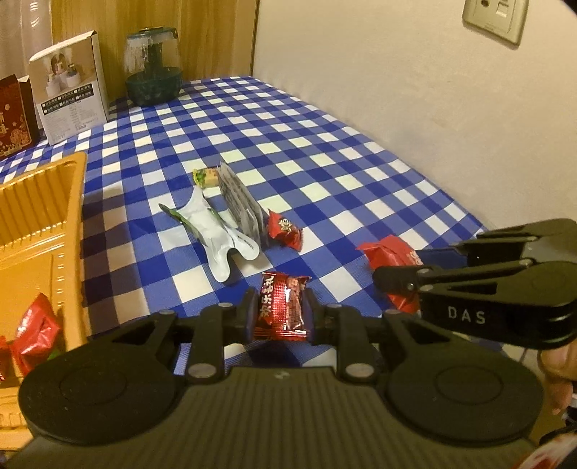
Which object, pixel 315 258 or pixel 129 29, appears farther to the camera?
pixel 129 29

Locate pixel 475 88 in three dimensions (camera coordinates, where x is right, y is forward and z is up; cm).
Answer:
(25.3, 24.7, 18.1)

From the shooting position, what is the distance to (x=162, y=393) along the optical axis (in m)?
0.049

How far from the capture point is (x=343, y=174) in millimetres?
343

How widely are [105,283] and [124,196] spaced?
0.390 feet

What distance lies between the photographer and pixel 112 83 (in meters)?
0.461

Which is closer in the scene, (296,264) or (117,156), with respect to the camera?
(296,264)

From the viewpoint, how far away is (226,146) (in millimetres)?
365

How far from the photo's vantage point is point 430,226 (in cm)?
28.9

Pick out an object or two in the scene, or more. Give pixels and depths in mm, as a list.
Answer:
- dark red candy packet (283, 307): 151 mm
- orange tray (72, 202): 170 mm
- yellow-green sweet (206, 178): 291 mm
- small red candy (283, 229): 230 mm
- cream wall (415, 90): 326 mm
- white-green wrapper (213, 231): 220 mm

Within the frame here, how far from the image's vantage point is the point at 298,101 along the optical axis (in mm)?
520

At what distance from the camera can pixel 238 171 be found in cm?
32.4

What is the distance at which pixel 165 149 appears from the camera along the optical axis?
35.1 centimetres

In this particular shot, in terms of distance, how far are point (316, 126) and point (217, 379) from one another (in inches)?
17.61

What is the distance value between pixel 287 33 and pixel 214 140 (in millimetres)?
351

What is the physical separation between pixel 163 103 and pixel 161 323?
1.742ft

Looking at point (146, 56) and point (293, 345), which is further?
point (146, 56)

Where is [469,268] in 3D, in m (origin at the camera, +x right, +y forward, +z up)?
(0.100, 0.116, -0.021)
